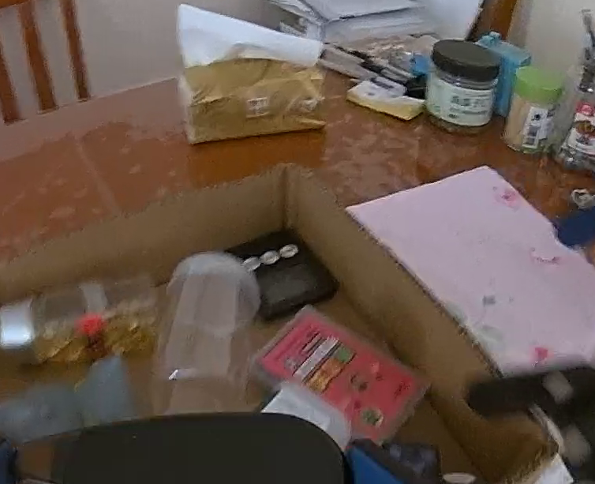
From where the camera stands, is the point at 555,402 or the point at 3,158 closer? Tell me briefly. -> The point at 555,402.
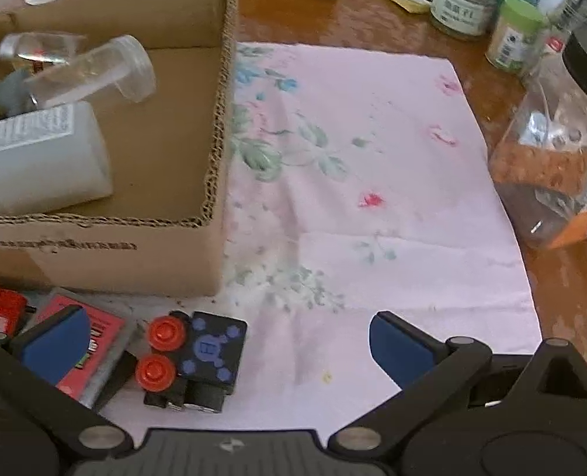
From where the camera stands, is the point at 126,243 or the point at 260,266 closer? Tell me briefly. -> The point at 126,243.
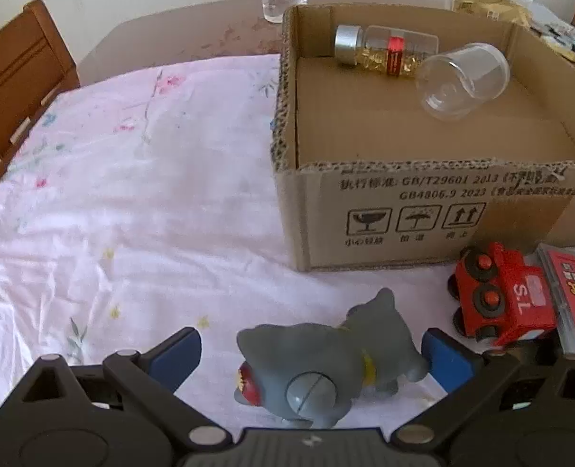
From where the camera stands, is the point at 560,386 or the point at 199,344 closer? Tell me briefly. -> The point at 560,386.
